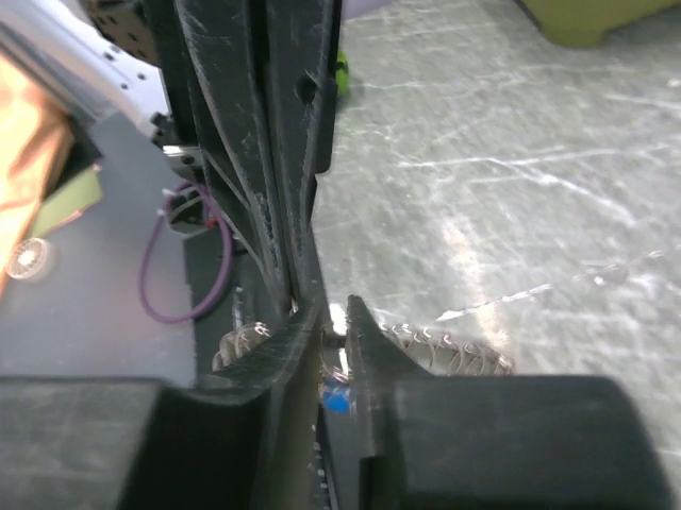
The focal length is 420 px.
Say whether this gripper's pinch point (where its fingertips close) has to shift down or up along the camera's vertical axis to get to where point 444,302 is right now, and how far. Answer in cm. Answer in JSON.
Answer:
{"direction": "down", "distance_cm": 3.0}

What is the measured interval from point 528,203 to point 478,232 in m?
0.061

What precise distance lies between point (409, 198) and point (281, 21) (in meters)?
0.354

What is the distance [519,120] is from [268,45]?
42.3 cm

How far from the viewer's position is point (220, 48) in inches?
5.34

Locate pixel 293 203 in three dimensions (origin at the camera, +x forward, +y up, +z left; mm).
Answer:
(152, 18, 20)

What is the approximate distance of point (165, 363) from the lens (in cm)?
45.9

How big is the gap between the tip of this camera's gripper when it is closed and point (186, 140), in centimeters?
11.5

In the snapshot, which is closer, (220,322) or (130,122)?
(220,322)

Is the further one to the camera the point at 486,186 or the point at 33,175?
the point at 33,175

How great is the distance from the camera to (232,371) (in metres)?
0.083

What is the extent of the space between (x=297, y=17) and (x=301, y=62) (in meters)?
0.014

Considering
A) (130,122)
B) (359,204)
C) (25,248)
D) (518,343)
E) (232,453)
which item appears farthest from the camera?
(130,122)

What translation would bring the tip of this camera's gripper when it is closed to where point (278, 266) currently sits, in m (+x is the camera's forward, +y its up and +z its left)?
(0.003, 0.014, 0.020)

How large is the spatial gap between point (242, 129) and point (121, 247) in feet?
1.608

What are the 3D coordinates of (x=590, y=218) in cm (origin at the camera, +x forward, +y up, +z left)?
(41.3, 3.5, -24.1)

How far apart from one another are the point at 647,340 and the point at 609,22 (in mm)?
364

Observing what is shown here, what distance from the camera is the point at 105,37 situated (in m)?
0.271

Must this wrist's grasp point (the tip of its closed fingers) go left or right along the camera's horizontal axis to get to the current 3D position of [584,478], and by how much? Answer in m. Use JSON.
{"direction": "right", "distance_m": 0.022}

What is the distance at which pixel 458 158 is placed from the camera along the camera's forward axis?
485 mm

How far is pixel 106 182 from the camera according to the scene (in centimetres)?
62.3

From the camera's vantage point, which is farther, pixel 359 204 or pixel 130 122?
pixel 130 122

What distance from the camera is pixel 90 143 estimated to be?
2.205 feet

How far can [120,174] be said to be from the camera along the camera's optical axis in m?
0.622

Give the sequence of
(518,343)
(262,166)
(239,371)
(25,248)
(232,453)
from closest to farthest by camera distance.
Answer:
1. (232,453)
2. (239,371)
3. (262,166)
4. (518,343)
5. (25,248)

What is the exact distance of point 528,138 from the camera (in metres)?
0.473

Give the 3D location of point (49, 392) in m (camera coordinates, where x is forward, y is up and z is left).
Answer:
(0.034, -0.011, 0.024)
